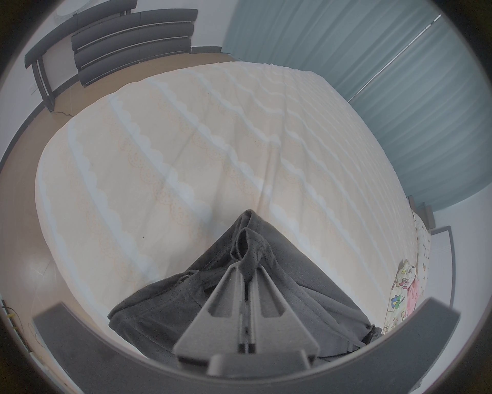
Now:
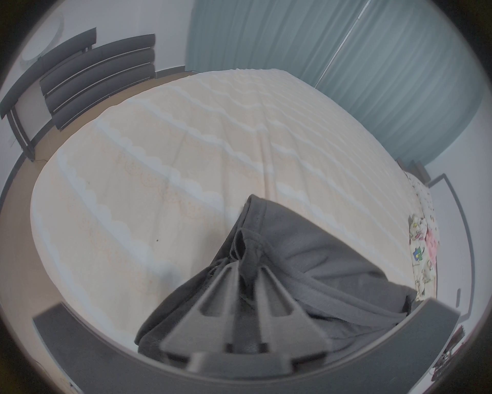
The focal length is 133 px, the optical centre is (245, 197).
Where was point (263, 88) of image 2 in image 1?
[292, 92]
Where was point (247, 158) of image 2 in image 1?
[250, 171]
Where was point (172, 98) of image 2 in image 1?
[192, 86]
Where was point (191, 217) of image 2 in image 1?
[178, 222]
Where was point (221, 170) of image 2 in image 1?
[218, 180]
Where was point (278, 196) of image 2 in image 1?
[269, 219]
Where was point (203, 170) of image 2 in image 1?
[200, 176]
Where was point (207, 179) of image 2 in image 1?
[202, 186]
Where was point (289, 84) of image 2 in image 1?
[322, 92]
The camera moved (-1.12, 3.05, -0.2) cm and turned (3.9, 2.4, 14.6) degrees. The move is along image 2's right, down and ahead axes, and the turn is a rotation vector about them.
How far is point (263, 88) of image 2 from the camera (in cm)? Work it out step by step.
Same point in image 1: (292, 92)
Lens distortion: too large to triangulate
Depth by eye: about 34.3 cm
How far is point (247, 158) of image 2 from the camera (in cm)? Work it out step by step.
Same point in image 1: (250, 171)
Lens distortion: small
Corrected for the turn = (250, 171) rotated by (-3.9, -2.4, -14.6) degrees = (239, 180)
Shift in y = 180 - 158 = 22 px
Pixels from centre = 180 - 197 = -17 px
Depth = (focal length * move down - pixels from centre * move ahead) / shift = (133 * 3.05 - (-17) * (-0.2)) / 22 = (405.65 - 3.4) / 22 = 402.25 / 22 = 18.3 cm
